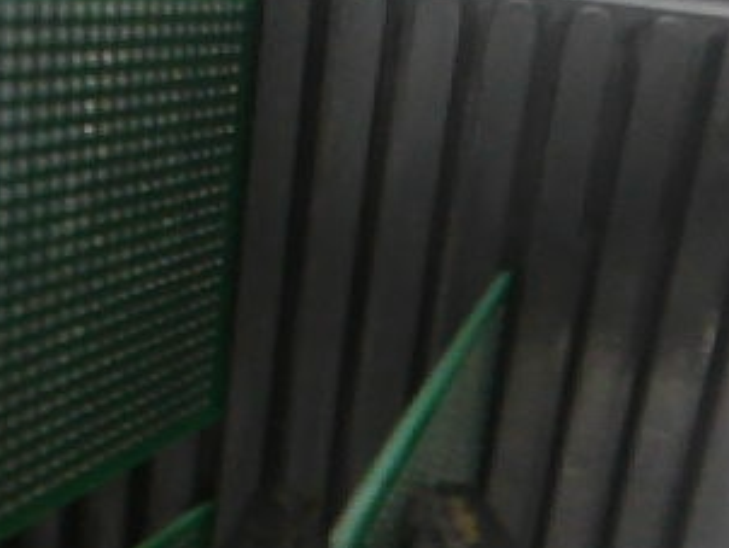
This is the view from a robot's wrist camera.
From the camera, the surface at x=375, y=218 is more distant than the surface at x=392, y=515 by 1.8 inches.
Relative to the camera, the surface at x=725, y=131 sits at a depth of 5.8 inches.
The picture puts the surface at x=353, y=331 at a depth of 6.3 inches.
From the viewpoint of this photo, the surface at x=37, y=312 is 5.0 inches away.
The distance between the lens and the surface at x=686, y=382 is 6.1 inches.
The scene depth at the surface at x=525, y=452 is 6.3 inches.
